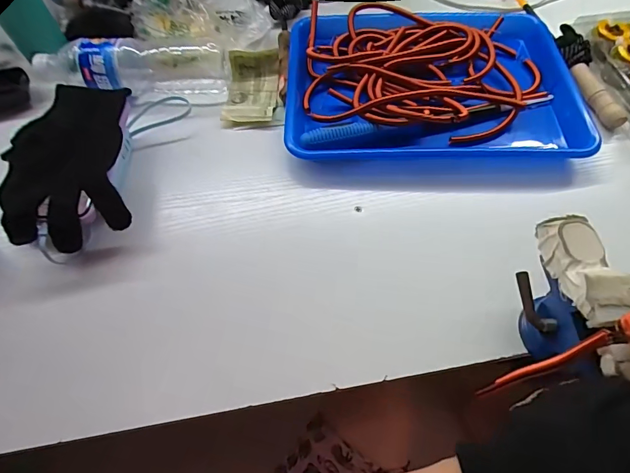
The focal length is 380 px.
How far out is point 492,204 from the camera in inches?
18.17

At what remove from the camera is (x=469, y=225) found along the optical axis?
468 mm

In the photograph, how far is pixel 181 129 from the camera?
451mm

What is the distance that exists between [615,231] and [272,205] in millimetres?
385

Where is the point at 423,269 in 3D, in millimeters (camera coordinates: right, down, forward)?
(132, 40, 467)

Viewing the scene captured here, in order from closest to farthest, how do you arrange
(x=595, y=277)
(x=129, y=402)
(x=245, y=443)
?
(x=595, y=277), (x=129, y=402), (x=245, y=443)

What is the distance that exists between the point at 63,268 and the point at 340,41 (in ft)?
1.40

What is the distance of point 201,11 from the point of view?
0.49 meters

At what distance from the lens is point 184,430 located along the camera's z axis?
2.897 ft

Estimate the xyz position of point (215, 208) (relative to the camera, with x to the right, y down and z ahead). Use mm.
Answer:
(-106, -30, 409)

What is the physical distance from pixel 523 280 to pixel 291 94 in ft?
1.04

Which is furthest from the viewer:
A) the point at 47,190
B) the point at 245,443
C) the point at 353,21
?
the point at 245,443

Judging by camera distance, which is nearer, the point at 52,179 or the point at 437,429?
the point at 52,179

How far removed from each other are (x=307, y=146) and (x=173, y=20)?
24.3 cm

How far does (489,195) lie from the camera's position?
1.503ft

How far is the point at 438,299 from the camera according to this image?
471 millimetres

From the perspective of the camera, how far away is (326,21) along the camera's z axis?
20.44 inches

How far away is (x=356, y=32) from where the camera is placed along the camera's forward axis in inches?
20.24

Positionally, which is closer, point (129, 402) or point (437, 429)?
point (437, 429)

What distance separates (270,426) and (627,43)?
39.00 inches

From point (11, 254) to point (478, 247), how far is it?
539 mm

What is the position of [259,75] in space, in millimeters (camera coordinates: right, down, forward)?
(-72, -211, 501)
